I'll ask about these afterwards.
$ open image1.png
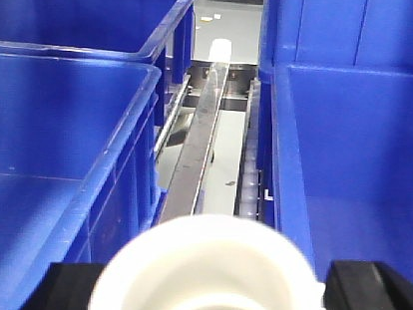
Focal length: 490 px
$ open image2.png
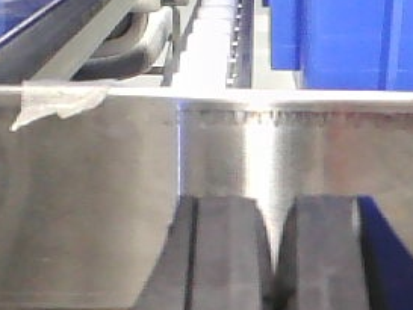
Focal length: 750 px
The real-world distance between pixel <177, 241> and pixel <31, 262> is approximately 131 millimeters.
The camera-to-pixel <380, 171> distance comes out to 218 millimeters.
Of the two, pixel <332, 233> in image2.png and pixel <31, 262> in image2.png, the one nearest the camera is pixel <332, 233> in image2.png.
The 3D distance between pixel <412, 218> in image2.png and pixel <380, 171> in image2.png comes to 18 millimeters.
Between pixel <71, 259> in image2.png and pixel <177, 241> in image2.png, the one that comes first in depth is pixel <177, 241> in image2.png.
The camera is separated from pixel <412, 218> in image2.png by 224 millimeters.
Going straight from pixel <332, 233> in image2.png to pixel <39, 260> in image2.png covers 139 millimeters.
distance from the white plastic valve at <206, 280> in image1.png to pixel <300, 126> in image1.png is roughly 467 millimeters
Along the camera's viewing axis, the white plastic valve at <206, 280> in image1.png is 108 millimeters out.
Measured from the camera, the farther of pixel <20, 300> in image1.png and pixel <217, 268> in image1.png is pixel <20, 300> in image1.png.
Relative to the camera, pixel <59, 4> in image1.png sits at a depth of 965 millimeters.
